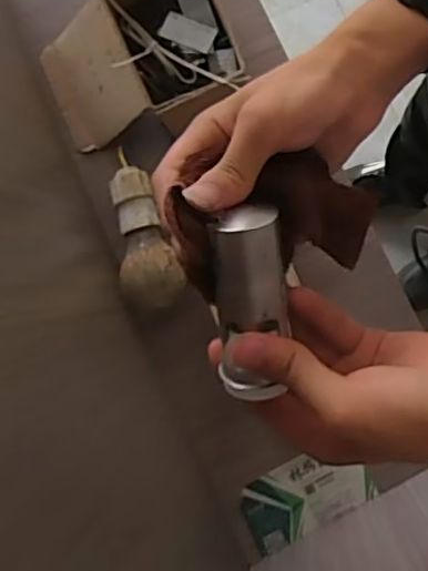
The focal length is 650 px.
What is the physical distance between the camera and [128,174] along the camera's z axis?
627 millimetres

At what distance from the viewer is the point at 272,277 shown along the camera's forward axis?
313mm

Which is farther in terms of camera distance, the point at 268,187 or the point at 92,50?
the point at 92,50

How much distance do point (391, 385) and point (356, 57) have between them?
0.170 m

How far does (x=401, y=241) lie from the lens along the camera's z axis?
141.9 centimetres

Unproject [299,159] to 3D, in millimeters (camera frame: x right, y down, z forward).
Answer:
(45, -67, 336)

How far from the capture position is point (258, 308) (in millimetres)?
319

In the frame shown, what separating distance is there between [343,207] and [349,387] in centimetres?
9.8

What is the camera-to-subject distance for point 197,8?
0.626 meters

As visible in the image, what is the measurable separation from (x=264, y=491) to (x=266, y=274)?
396mm

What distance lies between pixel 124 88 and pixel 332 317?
36.3 cm

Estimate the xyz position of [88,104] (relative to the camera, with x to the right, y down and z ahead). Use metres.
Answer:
(-0.125, -0.183, 0.660)

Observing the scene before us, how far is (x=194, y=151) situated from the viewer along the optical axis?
1.111 ft

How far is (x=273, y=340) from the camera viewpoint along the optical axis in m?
0.320

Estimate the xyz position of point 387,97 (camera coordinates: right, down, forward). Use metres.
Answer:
(0.097, -0.106, 0.348)

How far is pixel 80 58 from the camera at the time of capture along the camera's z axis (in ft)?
2.127

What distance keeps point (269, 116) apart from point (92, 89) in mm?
384

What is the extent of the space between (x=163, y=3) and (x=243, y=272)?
426mm

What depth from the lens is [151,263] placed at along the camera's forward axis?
23.99 inches
